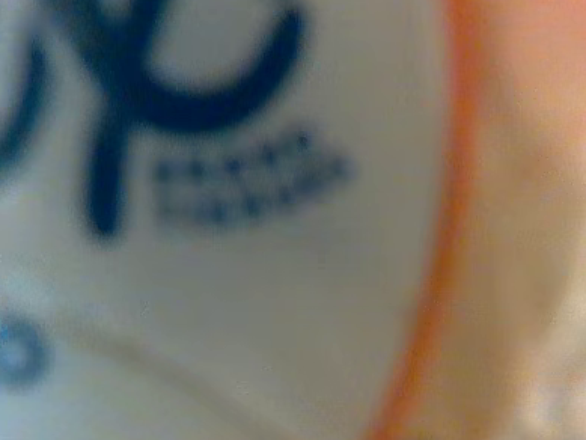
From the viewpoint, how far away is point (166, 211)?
10.6 cm

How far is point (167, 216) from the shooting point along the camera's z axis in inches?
4.16

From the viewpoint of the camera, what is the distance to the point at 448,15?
10.8 centimetres

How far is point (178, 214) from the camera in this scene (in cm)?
10.6
